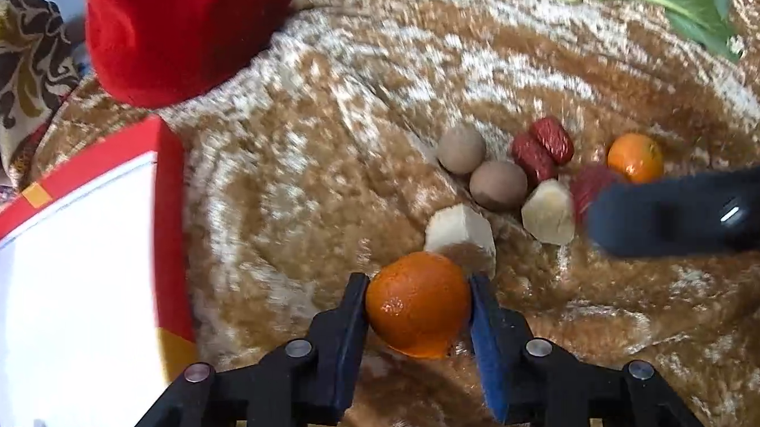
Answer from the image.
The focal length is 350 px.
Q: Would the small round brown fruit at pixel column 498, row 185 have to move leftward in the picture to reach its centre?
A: Yes
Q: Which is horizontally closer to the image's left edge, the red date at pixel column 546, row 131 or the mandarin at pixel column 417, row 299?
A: The mandarin
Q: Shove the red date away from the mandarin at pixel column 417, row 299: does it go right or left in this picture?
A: Right
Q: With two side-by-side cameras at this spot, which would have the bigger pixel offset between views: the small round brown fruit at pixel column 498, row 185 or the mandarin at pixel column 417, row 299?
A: The mandarin
